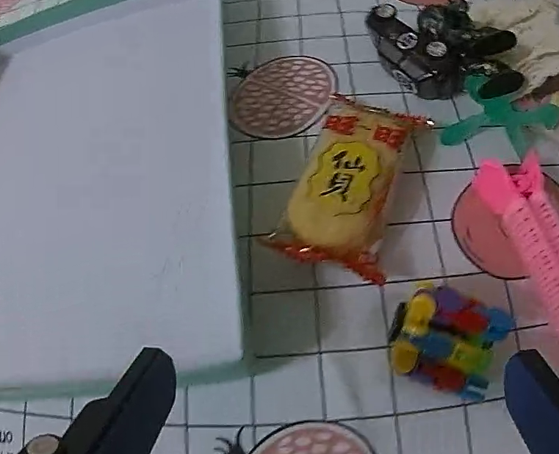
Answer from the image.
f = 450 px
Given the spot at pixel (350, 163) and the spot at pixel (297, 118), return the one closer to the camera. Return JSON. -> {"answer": "spot at pixel (350, 163)"}
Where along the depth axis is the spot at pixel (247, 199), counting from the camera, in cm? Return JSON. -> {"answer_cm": 23.1}
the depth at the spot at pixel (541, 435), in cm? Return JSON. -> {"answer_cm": 7.6}
